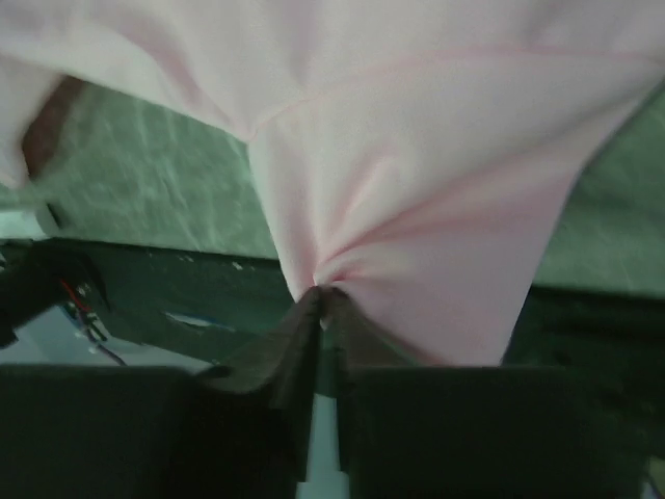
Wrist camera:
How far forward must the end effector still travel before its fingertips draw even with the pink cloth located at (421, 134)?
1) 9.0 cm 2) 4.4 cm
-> 2)
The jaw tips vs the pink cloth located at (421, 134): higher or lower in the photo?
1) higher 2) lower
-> 2)
